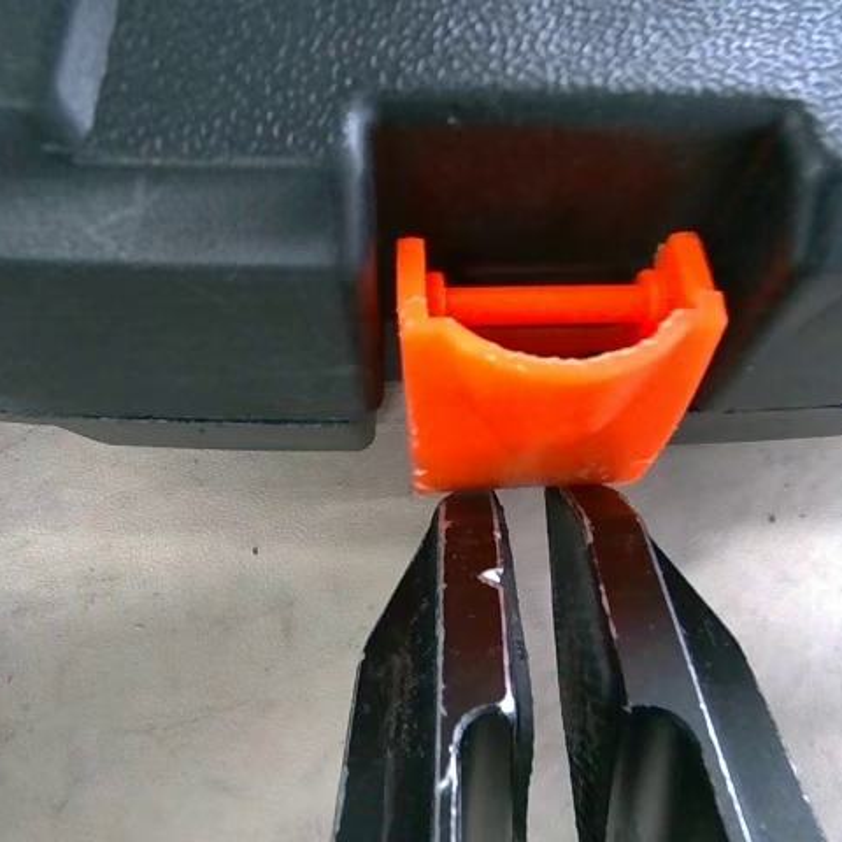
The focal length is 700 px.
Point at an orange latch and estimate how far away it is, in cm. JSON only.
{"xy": [558, 397], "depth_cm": 6.3}
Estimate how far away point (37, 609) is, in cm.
10.3
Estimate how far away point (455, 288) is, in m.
0.067
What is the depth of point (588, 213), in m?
0.065
